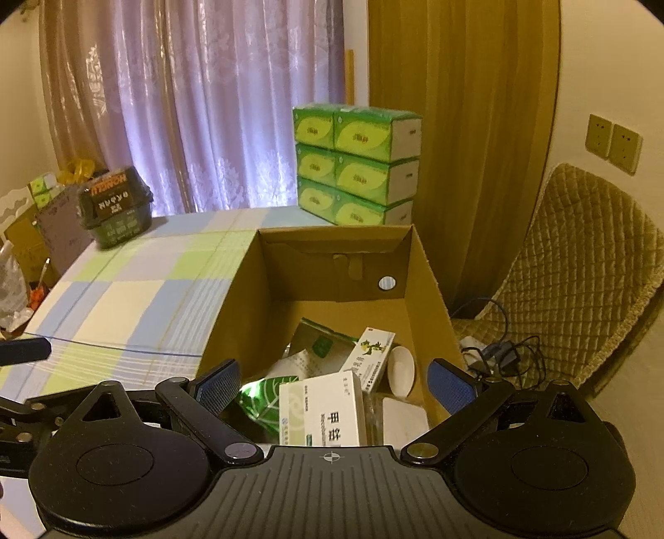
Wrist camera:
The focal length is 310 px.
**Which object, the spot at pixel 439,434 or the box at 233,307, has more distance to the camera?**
Farther: the box at 233,307

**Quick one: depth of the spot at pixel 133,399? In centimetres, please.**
Roughly 7.4 centimetres from the viewpoint.

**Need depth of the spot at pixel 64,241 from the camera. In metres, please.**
The spot at pixel 64,241 sits about 0.998 metres away.

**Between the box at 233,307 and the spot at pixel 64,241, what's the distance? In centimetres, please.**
About 129.7 centimetres.

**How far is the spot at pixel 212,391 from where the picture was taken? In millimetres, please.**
I'd say 98 millimetres.

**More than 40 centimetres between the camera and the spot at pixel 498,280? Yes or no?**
yes

